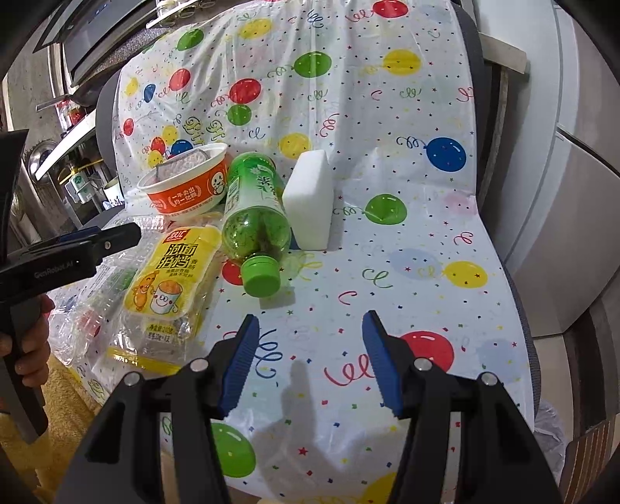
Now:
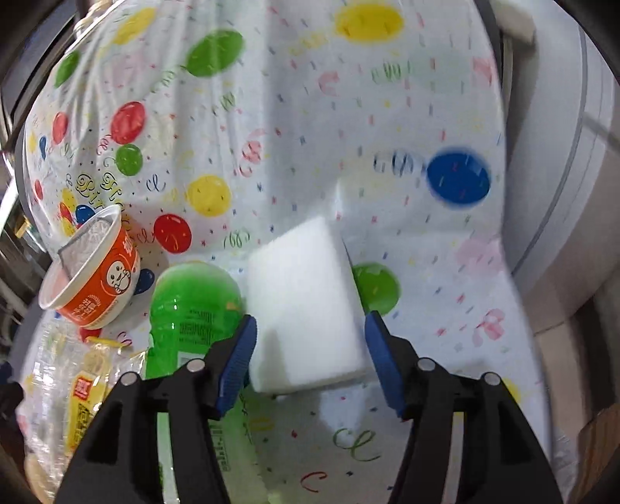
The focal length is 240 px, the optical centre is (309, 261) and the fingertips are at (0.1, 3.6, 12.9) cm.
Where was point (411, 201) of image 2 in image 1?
[416, 164]
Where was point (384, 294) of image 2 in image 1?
[397, 212]
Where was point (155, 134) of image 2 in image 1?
[265, 102]
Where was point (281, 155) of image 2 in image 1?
[346, 129]
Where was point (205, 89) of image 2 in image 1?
[305, 84]
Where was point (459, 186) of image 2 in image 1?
[445, 159]
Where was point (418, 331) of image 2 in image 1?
[416, 232]
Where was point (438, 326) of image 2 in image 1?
[430, 232]
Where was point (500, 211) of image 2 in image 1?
[473, 178]
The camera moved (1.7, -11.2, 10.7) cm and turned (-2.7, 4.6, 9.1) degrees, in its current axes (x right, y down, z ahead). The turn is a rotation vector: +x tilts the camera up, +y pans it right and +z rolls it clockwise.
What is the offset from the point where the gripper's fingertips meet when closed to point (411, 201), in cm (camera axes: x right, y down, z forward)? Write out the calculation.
Same point in image 1: (416, 164)
Lens distortion: too large to triangulate
Depth by eye ≈ 16.4 cm
Right of the camera ≈ 7.6 cm
Down from the camera ≈ -4.4 cm
Offset = (right, down, depth) − fingertips = (7.6, -4.4, 16.4) − (0.1, 3.6, 12.9) = (7.5, -8.0, 3.5) cm
Is that point where the fingertips would close? no
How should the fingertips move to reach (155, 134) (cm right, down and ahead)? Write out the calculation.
Same point in image 1: (265, 102)
Lens distortion: too large to triangulate
Depth by eye ≈ 15.9 cm
Right of the camera ≈ -13.8 cm
Down from the camera ≈ -11.3 cm
Offset = (right, down, depth) − fingertips = (-13.8, -11.3, 15.9) − (0.1, 3.6, 12.9) = (-13.9, -14.9, 3.0) cm
Is that point where the fingertips would close? no
